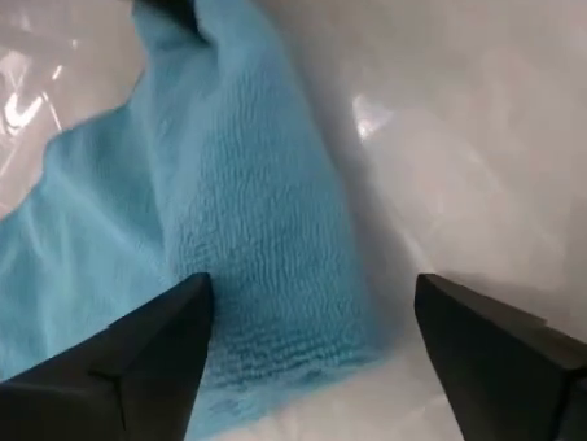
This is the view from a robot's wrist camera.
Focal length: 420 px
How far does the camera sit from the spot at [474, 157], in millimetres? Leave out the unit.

113

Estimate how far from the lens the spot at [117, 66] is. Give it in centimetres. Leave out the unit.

21.5

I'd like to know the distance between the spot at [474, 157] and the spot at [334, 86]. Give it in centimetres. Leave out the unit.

5.1

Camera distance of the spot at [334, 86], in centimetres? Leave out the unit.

13.9

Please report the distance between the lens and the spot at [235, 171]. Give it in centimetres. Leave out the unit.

12.5

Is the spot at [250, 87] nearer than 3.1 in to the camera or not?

No

